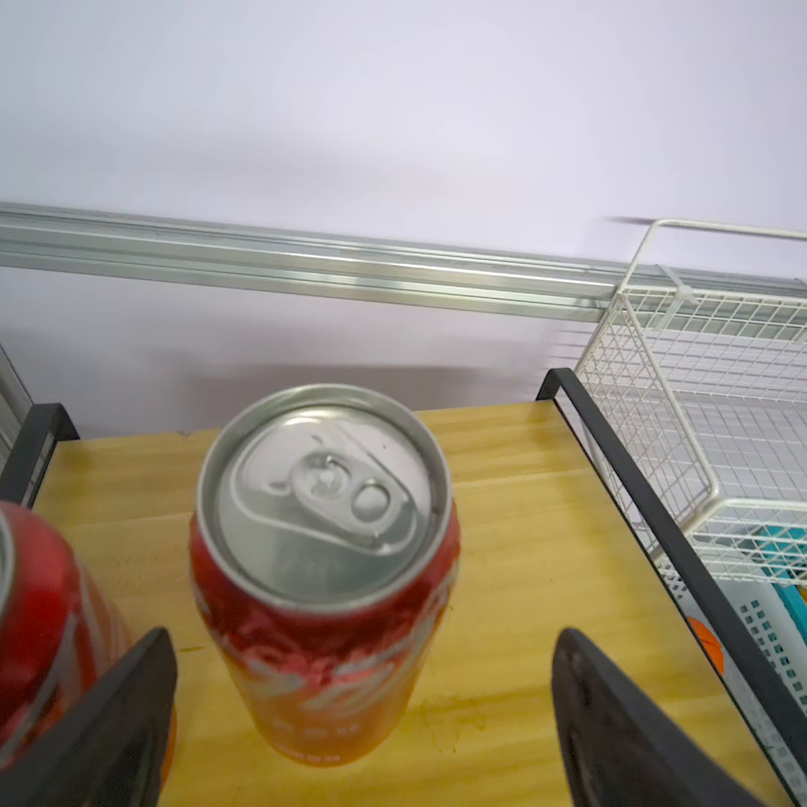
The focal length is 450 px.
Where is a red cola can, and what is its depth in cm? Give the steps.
Position in the image: (324, 545)
Endpoints: (189, 551), (449, 595)
Size in the image = √((449 - 189)² + (595 - 551)²) = 264 px
Physical size ≈ 5.4 cm
Distance from the camera = focal length × physical size / size in the image = 450 × 5.4 / 264 = 9.2 cm
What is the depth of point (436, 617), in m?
0.096
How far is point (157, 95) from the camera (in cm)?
26.6
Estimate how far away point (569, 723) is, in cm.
8.8
